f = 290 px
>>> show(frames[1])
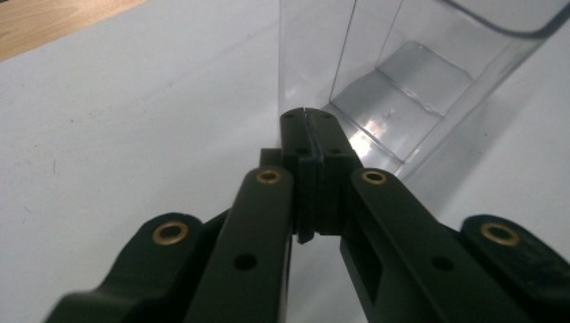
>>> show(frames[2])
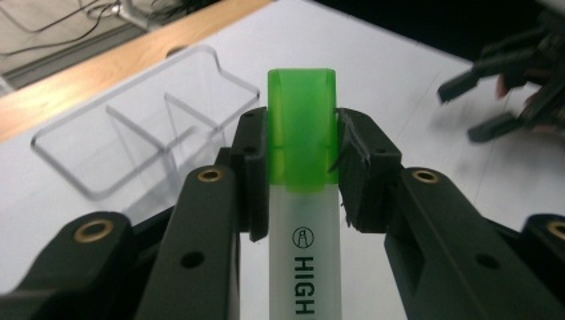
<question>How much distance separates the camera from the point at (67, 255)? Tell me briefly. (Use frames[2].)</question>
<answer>Roughly 52 mm from the viewpoint.</answer>
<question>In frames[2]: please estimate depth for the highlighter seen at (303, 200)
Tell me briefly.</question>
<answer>93 mm or so.</answer>
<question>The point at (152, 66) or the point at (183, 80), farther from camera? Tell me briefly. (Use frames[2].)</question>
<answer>The point at (152, 66) is the farther one.</answer>
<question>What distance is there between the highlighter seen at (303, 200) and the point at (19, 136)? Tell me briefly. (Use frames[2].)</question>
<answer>It's about 322 mm.</answer>
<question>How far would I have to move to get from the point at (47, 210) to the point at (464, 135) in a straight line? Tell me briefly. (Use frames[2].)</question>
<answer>The distance is about 423 mm.</answer>
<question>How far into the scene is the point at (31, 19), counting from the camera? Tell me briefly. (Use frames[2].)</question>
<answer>Estimated at 1742 mm.</answer>
